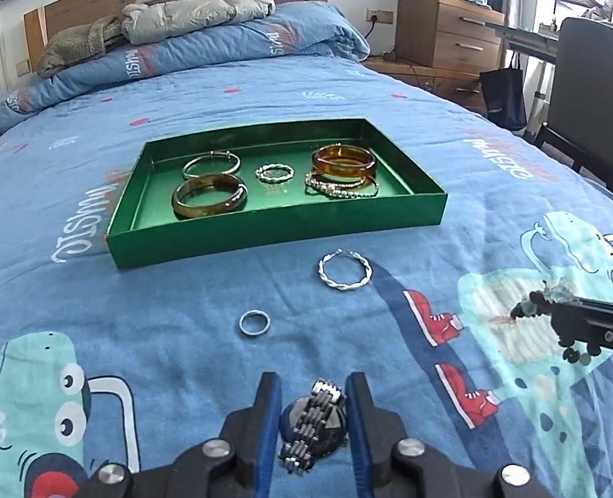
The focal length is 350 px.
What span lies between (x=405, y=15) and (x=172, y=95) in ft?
5.17

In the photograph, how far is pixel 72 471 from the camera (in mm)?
146

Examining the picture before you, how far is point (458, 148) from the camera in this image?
489 mm

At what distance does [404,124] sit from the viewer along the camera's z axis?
56.5cm

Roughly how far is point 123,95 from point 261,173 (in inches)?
31.87

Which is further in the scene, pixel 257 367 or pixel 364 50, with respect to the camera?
pixel 364 50

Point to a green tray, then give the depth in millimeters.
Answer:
(273,224), 282 millimeters

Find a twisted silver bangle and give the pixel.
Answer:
(345, 271)

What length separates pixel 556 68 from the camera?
82.3 cm

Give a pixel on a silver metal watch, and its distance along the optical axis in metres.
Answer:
(314,427), 0.105 metres

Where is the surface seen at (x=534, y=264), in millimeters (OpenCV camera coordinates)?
(216, 8, 281)

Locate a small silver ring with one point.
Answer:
[255, 325]

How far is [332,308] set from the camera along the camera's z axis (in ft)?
0.79

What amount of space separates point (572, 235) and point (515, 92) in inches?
63.17

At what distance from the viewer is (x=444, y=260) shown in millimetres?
281

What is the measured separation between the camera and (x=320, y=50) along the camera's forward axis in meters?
1.29

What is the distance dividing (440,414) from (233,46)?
4.480 feet

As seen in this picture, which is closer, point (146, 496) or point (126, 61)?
point (146, 496)

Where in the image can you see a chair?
(604, 89)

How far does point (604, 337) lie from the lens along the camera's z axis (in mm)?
120

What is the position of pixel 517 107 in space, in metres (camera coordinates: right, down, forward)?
(1.101, -0.786, 1.501)

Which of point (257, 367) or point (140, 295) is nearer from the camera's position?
point (257, 367)
